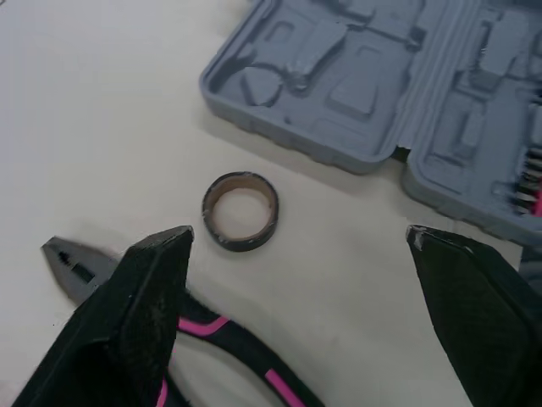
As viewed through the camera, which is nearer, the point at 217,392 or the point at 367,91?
the point at 217,392

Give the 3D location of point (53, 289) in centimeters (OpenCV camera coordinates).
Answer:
(-11.3, 4.3, 16.9)

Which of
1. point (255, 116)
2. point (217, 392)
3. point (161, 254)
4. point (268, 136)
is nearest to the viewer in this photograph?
point (161, 254)

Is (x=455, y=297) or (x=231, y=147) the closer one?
(x=455, y=297)

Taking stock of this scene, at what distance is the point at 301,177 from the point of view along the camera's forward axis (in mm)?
193

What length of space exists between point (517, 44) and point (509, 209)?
0.11 metres

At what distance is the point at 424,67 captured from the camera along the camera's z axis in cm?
20.0

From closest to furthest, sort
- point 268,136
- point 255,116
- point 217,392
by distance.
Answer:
point 217,392 → point 255,116 → point 268,136

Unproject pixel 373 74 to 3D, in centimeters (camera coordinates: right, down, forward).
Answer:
(6.5, -8.6, 21.8)

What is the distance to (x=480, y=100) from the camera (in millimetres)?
209

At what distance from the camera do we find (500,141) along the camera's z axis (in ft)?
0.65

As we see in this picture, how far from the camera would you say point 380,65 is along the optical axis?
22.1 cm

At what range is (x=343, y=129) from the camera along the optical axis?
0.20 m

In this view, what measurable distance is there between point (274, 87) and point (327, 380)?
16.2 cm

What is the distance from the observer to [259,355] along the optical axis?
0.475 feet

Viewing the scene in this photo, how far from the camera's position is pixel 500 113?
0.674 feet

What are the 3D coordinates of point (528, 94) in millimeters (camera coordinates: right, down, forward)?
(163, -71, 212)

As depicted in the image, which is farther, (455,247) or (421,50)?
(421,50)

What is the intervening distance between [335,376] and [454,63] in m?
0.19

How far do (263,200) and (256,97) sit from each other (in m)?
0.06

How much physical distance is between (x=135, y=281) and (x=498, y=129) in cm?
22.0

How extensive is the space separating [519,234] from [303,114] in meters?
0.13

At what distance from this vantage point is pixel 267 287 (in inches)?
6.71
